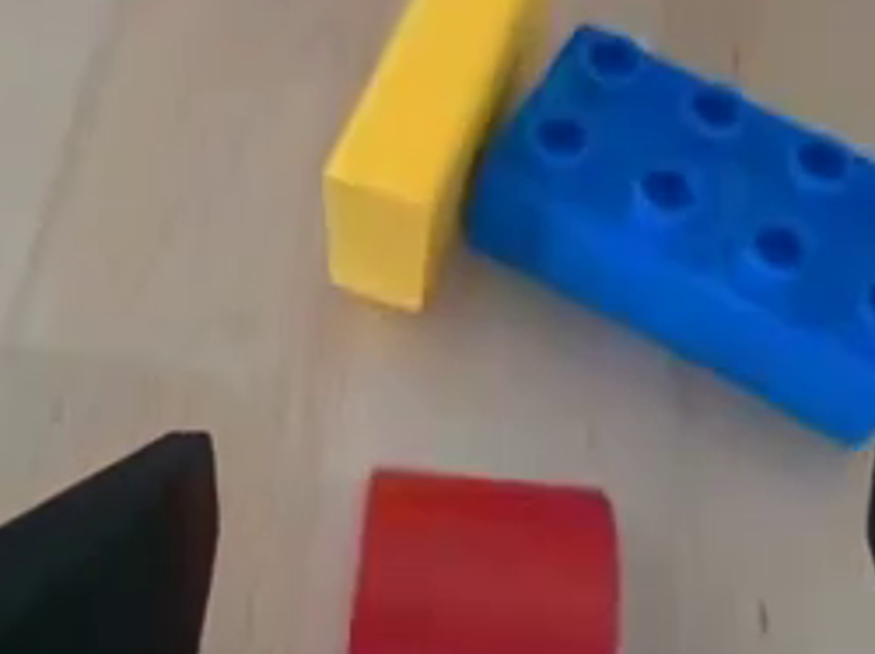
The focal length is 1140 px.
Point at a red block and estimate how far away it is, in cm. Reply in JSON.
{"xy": [488, 631], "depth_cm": 13.0}
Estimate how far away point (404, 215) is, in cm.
15.2
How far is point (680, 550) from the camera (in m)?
0.155
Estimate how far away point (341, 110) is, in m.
0.185
